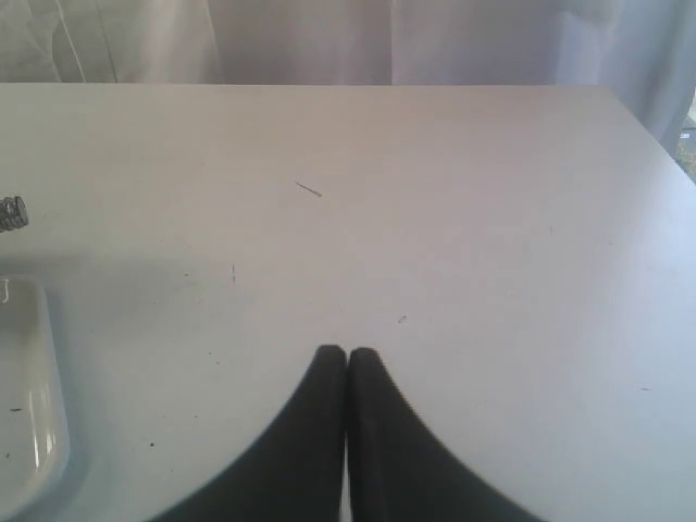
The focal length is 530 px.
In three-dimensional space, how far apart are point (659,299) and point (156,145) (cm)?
48.4 centimeters.

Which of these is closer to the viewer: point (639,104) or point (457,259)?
Point (457,259).

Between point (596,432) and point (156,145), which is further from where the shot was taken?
Point (156,145).

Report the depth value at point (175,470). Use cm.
26.3 centimeters.

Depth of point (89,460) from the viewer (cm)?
27.0 centimeters.

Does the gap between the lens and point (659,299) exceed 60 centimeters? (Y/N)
N.

